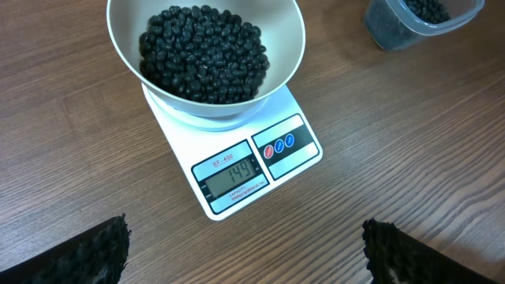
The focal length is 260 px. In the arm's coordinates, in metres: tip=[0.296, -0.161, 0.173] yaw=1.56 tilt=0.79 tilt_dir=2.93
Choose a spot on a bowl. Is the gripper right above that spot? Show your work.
Bowl: pixel (291, 57)
Spot straight below the gripper: (218, 227)
Offset right in the image ~ 0.055 m
Offset up in the image ~ 0.153 m
Image right, in the arm's axes = (cos(yaw), sin(yaw)) = (cos(1.56), sin(1.56)) = (0.011, 1.000)
Image up, in the arm's axes = (-sin(yaw), cos(yaw)) = (-1.000, 0.011)
Move = offset right * image right + offset up * image up = 0.055 * (0.011, 1.000) + 0.153 * (-1.000, 0.011) = (-0.152, 0.057) m
Goal = tip + move = (0.296, -0.161) + (-0.152, 0.057) = (0.144, -0.104) m
Length of the move = sqrt((-0.152)**2 + 0.057**2) = 0.162 m
Lined up (within 0.02 m)? 0.162 >= 0.02, so no
